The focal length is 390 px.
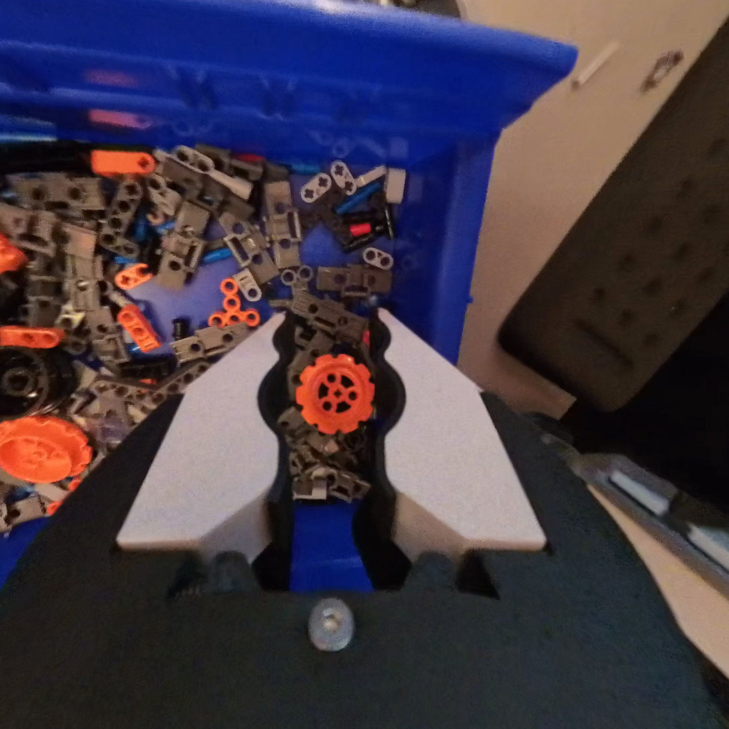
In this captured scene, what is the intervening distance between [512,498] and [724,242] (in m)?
0.239

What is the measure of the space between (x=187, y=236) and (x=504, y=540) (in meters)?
0.157

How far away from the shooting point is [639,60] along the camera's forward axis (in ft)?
0.642

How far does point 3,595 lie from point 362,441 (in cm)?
17.7

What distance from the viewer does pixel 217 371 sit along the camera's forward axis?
0.098 meters

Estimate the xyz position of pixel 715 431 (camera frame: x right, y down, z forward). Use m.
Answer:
(0.182, 0.035, 0.221)

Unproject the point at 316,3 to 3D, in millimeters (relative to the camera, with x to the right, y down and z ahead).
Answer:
(-10, -70, 72)

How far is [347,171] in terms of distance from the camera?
17.1cm

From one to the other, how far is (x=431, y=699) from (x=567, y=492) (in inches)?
1.71

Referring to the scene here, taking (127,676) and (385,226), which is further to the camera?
(385,226)

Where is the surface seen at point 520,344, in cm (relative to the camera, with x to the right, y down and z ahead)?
(8.5, -1.1, 22.3)

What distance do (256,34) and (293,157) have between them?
88mm

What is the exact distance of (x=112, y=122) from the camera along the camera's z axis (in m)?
0.125

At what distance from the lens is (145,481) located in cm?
6.9

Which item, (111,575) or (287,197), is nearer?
(111,575)

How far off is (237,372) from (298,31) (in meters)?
0.076

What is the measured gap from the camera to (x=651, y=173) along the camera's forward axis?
203 millimetres

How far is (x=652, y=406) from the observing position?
245mm

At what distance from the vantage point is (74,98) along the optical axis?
0.345ft

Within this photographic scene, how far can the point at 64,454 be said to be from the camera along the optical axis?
16.5 cm
